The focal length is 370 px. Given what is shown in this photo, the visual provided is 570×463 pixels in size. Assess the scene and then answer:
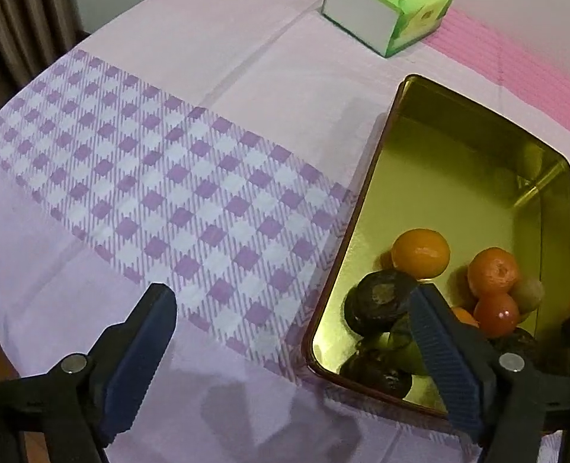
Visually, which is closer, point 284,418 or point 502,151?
point 284,418

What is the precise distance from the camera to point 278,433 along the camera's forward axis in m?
0.184

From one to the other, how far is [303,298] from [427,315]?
0.415 ft

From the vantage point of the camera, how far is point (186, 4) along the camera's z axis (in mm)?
339

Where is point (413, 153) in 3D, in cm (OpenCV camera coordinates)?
(10.5, -6.2, 28.0)

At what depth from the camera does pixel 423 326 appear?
0.102 metres

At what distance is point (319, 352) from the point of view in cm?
20.6

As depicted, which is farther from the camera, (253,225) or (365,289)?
(253,225)

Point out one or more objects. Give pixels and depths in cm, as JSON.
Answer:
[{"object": "tablecloth", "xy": [153, 180], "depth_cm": 24.1}]

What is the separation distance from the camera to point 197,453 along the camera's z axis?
172 mm

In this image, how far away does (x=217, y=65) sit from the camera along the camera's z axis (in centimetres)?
29.7

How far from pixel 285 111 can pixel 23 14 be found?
3.187ft

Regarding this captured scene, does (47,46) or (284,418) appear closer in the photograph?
(284,418)

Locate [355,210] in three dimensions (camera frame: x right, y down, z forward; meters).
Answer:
(0.039, -0.011, 0.199)

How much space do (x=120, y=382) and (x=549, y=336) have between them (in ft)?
0.875

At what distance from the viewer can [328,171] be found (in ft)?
0.863

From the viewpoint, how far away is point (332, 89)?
0.303 meters

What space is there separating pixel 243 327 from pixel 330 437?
0.273ft
